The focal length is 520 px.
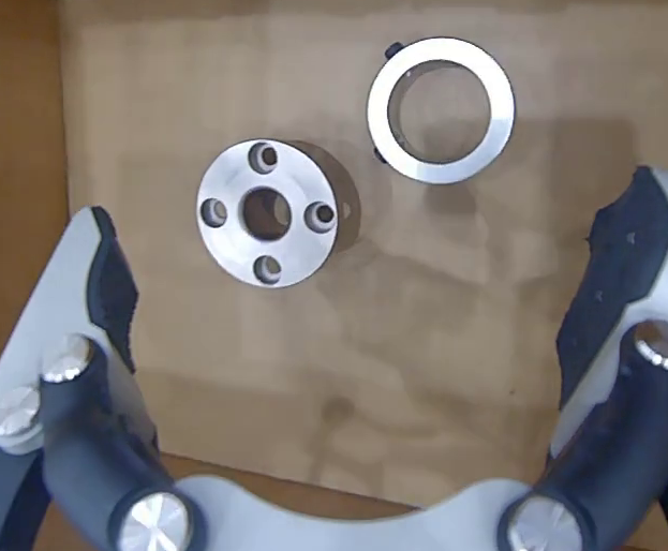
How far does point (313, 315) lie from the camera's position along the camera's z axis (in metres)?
0.222

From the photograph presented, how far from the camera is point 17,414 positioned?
82 mm

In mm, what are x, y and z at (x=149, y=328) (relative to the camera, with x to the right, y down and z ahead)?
(-90, 24, 256)

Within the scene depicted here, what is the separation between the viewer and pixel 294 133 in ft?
0.655

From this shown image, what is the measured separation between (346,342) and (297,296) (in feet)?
0.092

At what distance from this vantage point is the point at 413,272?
0.658ft

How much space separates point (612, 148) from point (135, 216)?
8.00 inches

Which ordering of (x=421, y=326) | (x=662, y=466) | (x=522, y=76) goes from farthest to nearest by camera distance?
(x=421, y=326)
(x=522, y=76)
(x=662, y=466)

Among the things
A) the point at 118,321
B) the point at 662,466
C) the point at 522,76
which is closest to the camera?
the point at 662,466

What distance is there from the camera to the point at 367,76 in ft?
0.597

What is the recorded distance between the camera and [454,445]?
0.218 m

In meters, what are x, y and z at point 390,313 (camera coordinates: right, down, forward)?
(0.020, 0.015, 0.209)

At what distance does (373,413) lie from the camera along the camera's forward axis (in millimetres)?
226

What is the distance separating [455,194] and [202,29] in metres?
0.124

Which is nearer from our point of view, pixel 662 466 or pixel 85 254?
pixel 662 466

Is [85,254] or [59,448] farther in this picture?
[85,254]

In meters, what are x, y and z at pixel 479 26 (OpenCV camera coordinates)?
(0.049, -0.086, 0.163)

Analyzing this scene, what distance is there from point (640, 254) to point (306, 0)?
15.6 cm

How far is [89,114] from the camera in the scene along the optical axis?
23.3 cm

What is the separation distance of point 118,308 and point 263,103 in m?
0.123

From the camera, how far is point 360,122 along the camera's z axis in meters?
0.189

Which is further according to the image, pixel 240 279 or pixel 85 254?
pixel 240 279

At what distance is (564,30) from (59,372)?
168 millimetres
